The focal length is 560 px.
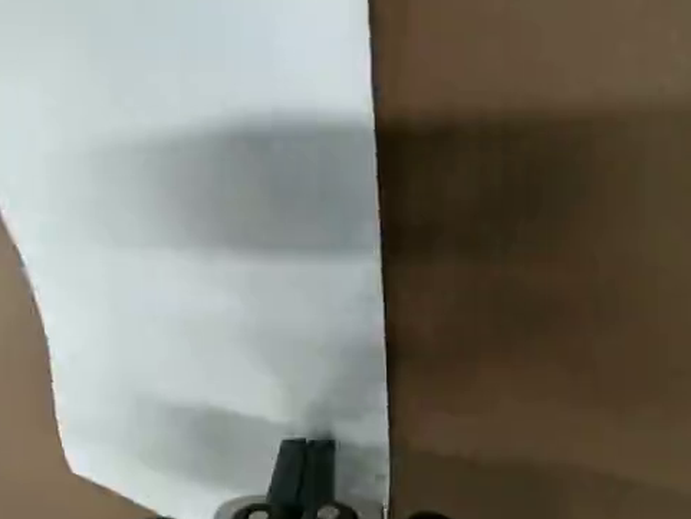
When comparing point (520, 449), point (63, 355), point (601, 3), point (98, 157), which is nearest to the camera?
point (601, 3)

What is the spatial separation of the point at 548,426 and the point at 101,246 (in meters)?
0.14

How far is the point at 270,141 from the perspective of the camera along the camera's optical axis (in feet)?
0.45

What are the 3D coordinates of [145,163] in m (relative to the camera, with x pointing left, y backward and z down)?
(0.056, -0.156, -0.027)

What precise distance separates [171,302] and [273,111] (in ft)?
0.22

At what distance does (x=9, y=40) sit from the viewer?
169mm

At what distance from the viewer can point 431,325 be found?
134 millimetres

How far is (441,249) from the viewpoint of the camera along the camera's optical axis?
129 millimetres

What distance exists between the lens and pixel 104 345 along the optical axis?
0.19m

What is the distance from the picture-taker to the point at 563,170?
0.368 feet

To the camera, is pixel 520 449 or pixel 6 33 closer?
pixel 520 449

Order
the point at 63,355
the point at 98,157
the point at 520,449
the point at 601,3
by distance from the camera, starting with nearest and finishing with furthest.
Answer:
the point at 601,3 → the point at 520,449 → the point at 98,157 → the point at 63,355

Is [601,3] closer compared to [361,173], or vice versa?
[601,3]

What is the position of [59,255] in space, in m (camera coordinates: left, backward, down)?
(0.097, -0.187, -0.001)

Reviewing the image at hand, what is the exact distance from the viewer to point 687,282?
106 mm

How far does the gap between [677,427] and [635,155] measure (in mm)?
56

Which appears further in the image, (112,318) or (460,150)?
(112,318)

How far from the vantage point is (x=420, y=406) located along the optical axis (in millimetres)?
141

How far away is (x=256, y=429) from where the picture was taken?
166mm

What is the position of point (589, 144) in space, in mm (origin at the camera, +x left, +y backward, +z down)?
(-48, -109, -22)

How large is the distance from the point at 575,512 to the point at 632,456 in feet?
0.07
